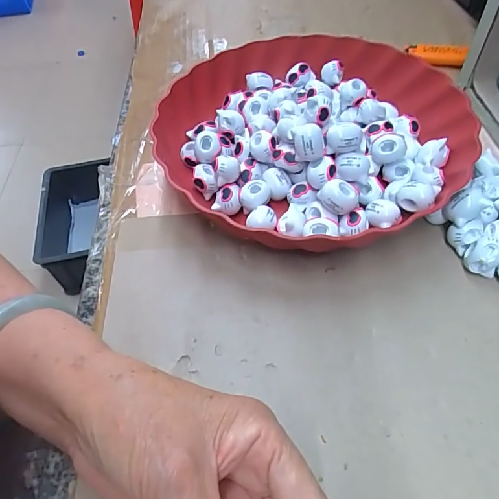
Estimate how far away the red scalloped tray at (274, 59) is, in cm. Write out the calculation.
Opposite edges: (152, 154), (480, 132)
Actual size ≈ 27.6 cm
Apparent size = sqrt((480 - 152)^2 + (154 - 132)^2) = 329 px
Focal length ≈ 410 px
Distance = focal length * actual size / apparent size = 410 * 27.6 / 329 = 34.4 cm
